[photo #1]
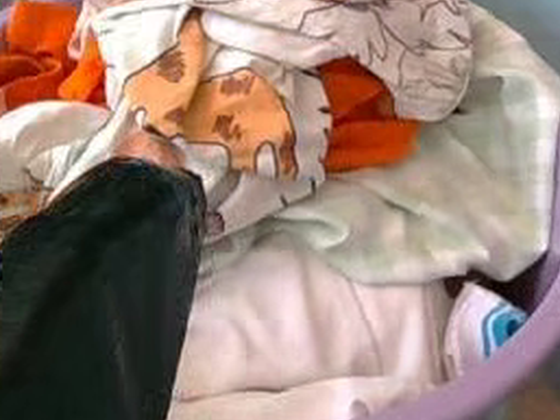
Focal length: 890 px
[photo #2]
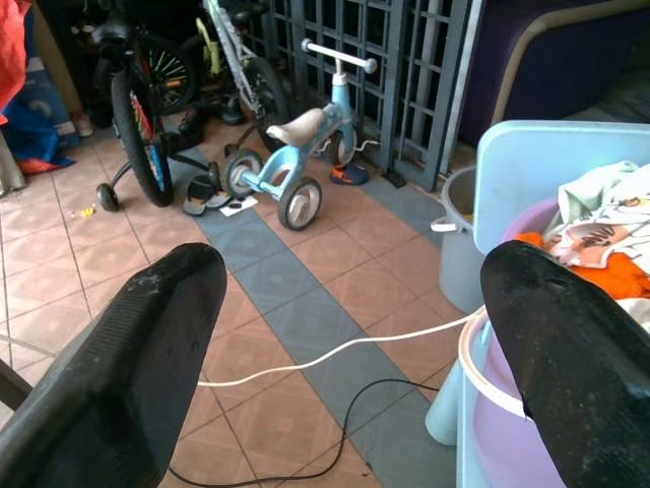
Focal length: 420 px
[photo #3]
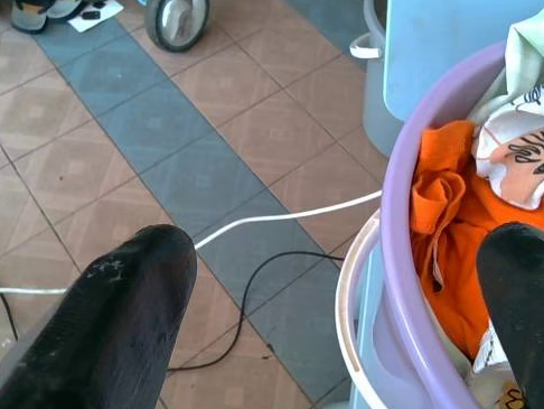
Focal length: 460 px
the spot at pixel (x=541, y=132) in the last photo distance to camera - 225 mm.
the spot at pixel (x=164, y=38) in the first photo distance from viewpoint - 398 mm.
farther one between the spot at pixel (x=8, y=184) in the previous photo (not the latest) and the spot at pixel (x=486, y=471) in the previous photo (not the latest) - The spot at pixel (x=8, y=184) in the previous photo (not the latest).
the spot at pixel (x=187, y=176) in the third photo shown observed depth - 977 mm.
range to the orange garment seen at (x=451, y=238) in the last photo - 266 mm.
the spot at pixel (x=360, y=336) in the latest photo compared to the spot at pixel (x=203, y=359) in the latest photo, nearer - The spot at pixel (x=360, y=336) in the latest photo.
